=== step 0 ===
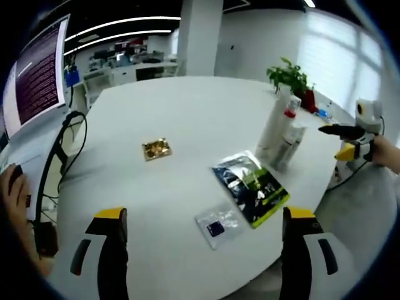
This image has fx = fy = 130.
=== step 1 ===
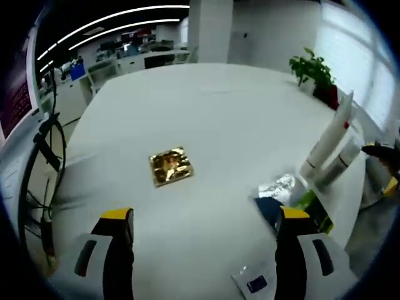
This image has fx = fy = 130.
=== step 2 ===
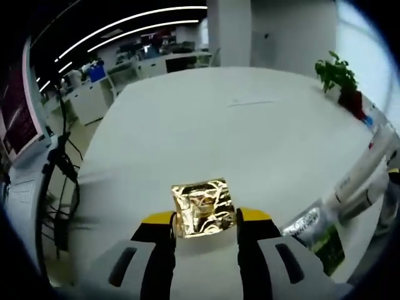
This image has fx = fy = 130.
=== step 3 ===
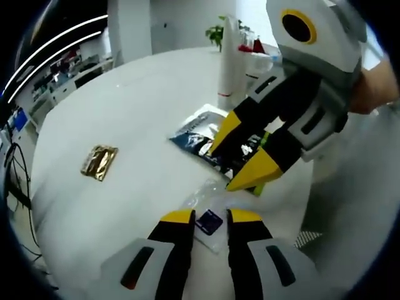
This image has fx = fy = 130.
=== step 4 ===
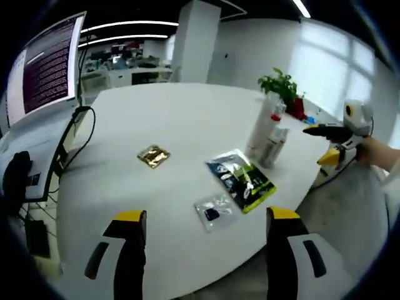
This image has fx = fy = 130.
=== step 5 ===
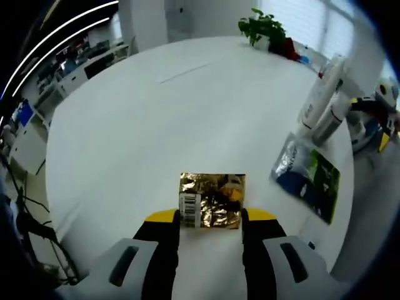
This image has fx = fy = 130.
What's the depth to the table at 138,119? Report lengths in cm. 24.5 centimetres.
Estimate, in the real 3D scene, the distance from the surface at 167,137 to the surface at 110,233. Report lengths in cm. 17.9 centimetres.
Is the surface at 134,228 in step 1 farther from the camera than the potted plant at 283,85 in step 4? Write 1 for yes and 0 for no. 0
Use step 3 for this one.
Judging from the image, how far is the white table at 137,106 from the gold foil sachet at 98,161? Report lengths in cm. 16.1 centimetres.
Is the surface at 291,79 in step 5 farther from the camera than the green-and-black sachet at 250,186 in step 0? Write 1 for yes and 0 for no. 1
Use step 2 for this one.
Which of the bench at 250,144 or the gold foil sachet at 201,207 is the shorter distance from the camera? The gold foil sachet.
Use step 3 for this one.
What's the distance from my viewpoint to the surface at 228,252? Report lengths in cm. 10.2 centimetres.
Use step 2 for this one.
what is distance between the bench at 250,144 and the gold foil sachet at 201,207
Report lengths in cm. 18.8 centimetres.
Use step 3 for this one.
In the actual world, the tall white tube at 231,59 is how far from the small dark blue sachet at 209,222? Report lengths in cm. 23.7 centimetres.
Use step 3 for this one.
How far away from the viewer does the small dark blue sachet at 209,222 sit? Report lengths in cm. 12.4 centimetres.
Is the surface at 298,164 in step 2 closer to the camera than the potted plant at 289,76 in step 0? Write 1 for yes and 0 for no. 1
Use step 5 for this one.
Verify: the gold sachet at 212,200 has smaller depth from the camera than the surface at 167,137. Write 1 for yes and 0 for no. 1
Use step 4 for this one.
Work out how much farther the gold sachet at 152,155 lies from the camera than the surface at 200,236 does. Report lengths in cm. 12.7 centimetres.
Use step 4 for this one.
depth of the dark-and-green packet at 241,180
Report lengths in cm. 28.9 centimetres.
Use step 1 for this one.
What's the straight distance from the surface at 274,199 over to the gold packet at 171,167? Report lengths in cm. 17.2 centimetres.
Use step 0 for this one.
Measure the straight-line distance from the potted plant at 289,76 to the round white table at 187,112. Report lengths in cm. 85.2 centimetres.
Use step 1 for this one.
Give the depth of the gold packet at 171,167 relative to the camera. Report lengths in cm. 21.0 centimetres.
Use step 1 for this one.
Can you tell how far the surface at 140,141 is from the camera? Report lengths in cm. 24.8 centimetres.
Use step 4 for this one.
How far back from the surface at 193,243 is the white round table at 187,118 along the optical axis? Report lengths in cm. 33.3 centimetres.
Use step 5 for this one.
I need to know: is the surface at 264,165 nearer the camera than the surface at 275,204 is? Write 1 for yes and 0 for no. 0
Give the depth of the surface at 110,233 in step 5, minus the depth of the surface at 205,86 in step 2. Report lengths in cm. -39.8 centimetres.
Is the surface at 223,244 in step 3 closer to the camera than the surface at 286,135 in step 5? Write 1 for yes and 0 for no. 1
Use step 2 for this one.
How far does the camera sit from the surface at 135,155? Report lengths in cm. 26.3 centimetres.
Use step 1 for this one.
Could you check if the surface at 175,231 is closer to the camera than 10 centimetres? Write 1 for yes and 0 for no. 0
